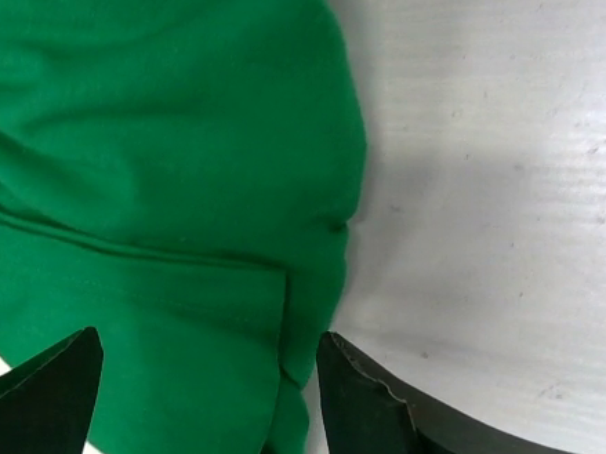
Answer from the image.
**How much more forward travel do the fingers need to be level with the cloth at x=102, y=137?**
Roughly 0.02 m.

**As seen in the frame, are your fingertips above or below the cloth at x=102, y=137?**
Below.

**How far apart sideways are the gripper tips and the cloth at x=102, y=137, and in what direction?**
Left by 0.02 m.

